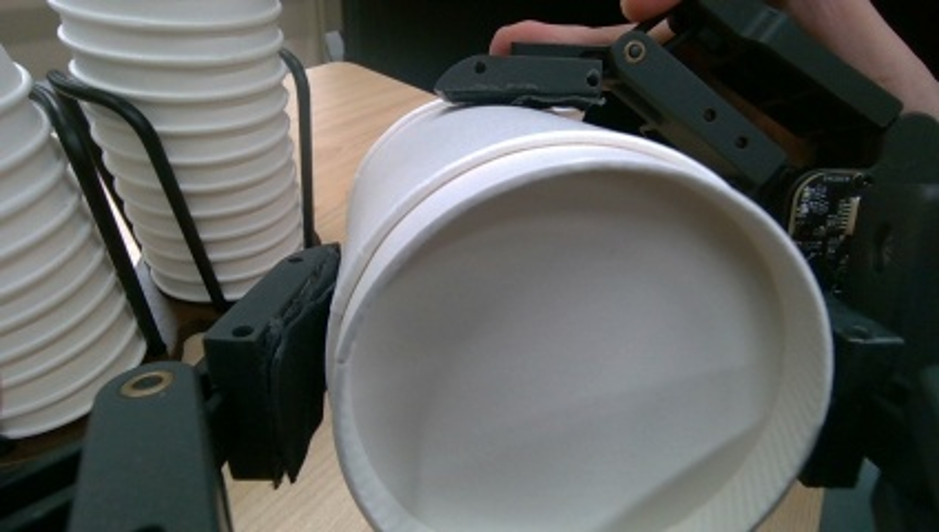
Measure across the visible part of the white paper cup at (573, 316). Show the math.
Real span ≈ 7.1 cm
Edges: (333, 316), (824, 316)
Apparent span = 824 - 333 = 491 px
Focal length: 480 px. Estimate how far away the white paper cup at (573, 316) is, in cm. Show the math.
Distance = focal length * real span / apparent span = 480 * 7.1 / 491 = 6.9 cm
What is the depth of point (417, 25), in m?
1.32
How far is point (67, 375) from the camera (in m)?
0.20
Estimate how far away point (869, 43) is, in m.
0.12
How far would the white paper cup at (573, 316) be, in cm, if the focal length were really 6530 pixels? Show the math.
Distance = focal length * real span / apparent span = 6530 * 7.1 / 491 = 94.4 cm
